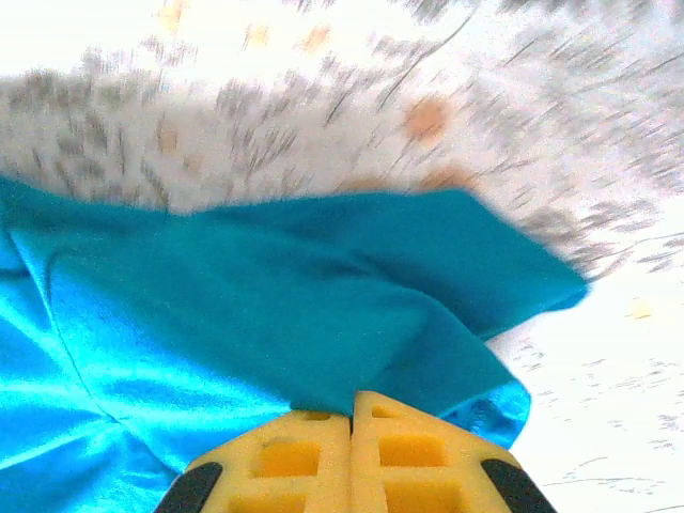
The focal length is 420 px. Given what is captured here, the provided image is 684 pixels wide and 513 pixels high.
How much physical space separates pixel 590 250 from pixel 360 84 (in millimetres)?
135

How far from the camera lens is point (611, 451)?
19.5cm

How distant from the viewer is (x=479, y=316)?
18.8 centimetres

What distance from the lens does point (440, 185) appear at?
20.0cm

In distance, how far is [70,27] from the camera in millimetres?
213

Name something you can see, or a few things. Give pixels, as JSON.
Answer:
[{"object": "t-shirt", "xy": [267, 309]}]

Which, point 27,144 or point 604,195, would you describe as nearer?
point 604,195

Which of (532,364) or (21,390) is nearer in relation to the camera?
(21,390)

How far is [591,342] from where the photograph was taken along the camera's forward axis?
0.640 ft

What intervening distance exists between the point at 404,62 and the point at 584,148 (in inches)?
3.71

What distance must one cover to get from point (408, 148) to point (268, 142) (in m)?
0.07

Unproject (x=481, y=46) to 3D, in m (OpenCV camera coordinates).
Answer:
(0.065, -0.100, 0.198)

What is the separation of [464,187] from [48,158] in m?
0.21

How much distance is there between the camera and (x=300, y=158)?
20.5 centimetres

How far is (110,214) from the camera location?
0.20 metres

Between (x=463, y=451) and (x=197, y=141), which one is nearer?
(x=463, y=451)

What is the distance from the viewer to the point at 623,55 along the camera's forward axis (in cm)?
19.3

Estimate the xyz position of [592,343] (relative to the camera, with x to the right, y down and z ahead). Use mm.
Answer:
(117, 41, 195)
